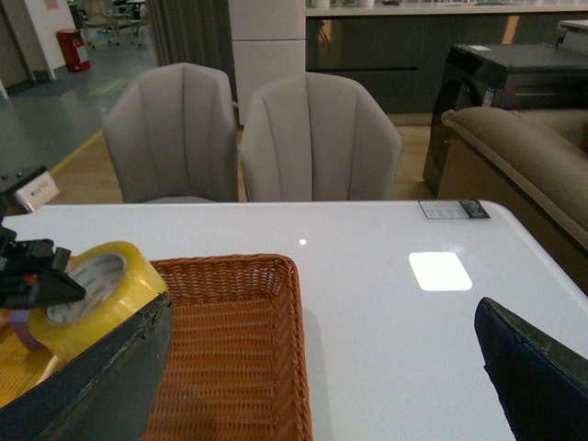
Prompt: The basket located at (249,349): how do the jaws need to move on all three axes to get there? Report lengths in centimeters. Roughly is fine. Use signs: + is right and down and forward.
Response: -7, 30, 25

